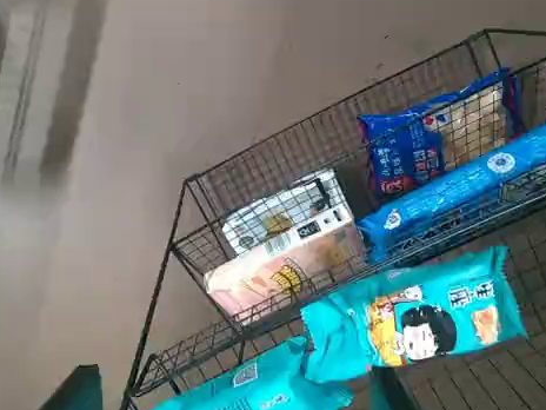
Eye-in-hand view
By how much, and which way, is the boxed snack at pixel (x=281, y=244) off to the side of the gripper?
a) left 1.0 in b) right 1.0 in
b

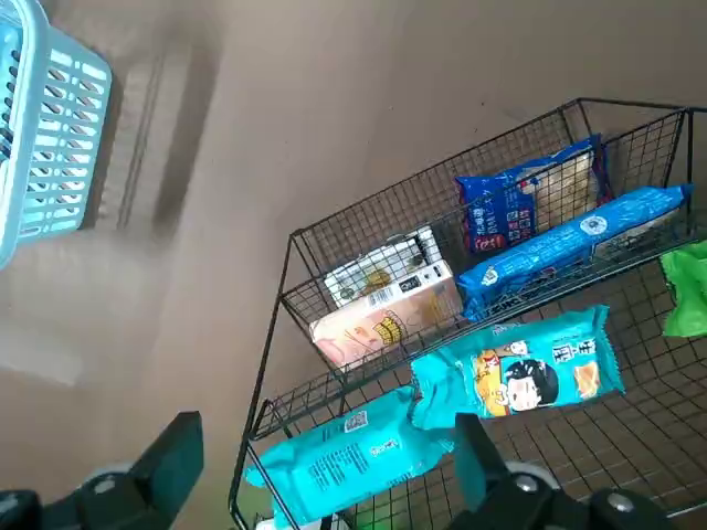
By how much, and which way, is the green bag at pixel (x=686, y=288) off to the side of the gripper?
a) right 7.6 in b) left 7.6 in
a

